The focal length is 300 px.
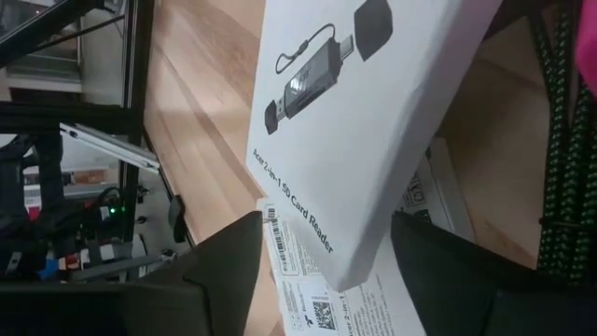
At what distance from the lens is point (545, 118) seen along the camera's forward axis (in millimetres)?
89

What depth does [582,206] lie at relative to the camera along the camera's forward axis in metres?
0.08

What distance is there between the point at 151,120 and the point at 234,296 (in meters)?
0.44

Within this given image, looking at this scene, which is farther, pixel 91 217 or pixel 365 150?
pixel 91 217

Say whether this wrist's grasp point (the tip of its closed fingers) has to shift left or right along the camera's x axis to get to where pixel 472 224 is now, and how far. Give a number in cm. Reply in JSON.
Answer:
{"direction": "right", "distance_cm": 5.1}

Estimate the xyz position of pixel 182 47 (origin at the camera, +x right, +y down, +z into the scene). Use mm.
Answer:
(-127, -133, 327)

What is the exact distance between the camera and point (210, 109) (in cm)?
28.0

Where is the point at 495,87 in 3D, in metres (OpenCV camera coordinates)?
(0.064, -0.027, 0.099)

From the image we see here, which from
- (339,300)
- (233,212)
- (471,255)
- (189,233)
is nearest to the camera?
(471,255)

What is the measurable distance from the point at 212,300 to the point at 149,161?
0.42 metres

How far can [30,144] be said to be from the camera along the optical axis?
0.61 meters

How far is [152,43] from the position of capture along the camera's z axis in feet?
1.38

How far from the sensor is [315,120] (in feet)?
0.32

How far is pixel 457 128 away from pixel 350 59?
5.4 cm

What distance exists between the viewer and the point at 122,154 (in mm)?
429

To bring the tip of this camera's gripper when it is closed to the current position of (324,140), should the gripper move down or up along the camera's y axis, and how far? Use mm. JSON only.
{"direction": "up", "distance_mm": 28}

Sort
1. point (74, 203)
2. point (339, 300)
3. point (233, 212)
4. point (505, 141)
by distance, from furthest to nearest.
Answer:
1. point (74, 203)
2. point (233, 212)
3. point (339, 300)
4. point (505, 141)

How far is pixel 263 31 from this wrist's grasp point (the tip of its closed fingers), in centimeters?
7.8

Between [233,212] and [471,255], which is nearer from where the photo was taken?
[471,255]

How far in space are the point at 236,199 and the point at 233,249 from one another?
0.18 m

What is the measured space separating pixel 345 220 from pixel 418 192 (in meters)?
0.04

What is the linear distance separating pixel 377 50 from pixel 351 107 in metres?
0.02

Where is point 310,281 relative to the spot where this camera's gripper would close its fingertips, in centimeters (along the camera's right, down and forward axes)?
(-0.5, 4.1, 5.2)

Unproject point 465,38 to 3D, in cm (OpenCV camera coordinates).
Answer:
(3.4, -2.7, 6.1)

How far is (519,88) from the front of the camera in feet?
0.31

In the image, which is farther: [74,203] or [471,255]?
[74,203]

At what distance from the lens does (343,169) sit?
90mm
